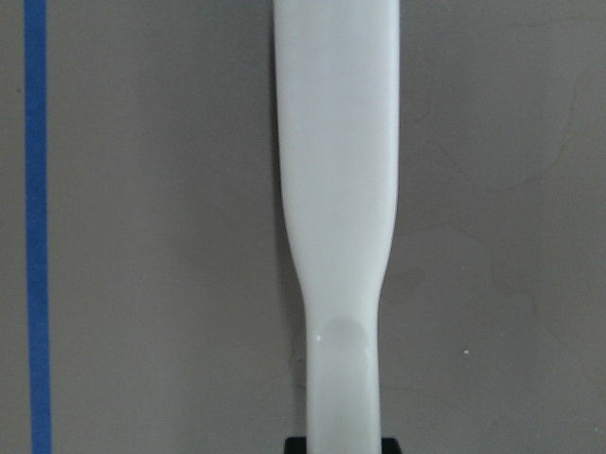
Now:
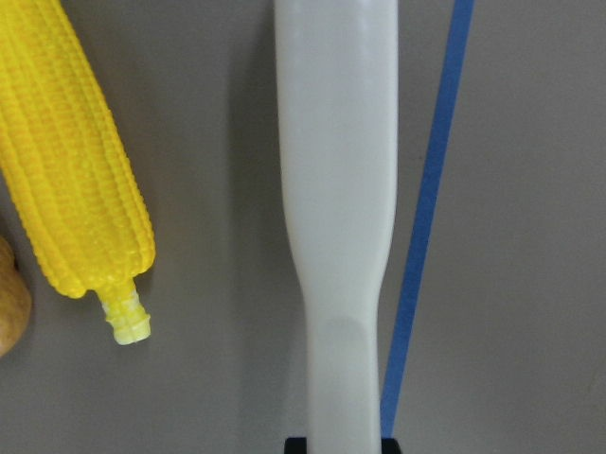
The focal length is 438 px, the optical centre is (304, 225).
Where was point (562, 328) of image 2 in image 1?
[238, 287]
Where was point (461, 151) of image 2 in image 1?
[63, 77]
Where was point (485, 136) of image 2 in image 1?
[87, 55]
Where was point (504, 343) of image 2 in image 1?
[165, 312]
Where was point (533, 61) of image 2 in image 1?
out of view
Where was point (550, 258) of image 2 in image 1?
[202, 199]
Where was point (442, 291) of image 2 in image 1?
[75, 252]
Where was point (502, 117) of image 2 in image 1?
[103, 29]
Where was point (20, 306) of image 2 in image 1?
out of view
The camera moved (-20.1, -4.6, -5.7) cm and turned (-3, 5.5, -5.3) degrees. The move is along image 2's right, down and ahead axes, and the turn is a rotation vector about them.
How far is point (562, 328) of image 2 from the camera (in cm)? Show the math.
In image 1: (238, 287)
Lens distortion: small
With the camera's turn undone = (238, 287) rotated by (3, -5.5, 5.3) degrees = (190, 256)
Shift in x = 190 - 562 = -372 px
Pixels from centre = 190 - 304 = -114 px
Depth = (focal length · move right - pixels from centre · move ahead) / shift = (438 · (-20.1) - (-114) · (-5.7)) / (-372) = (-8803.8 - 649.8) / (-372) = -9453.6 / (-372) = 25.4 cm
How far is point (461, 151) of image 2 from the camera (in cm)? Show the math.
In image 1: (63, 77)
Lens distortion: small
With the camera's turn undone = (63, 77) rotated by (3, -5.5, 5.3) degrees = (16, 15)
Shift in x = 16 - 461 = -445 px
Pixels from centre = 16 - 304 = -288 px
Depth = (focal length · move right - pixels from centre · move ahead) / shift = (438 · (-20.1) - (-288) · (-5.7)) / (-445) = (-8803.8 - 1641.6) / (-445) = -10445.4 / (-445) = 23.5 cm
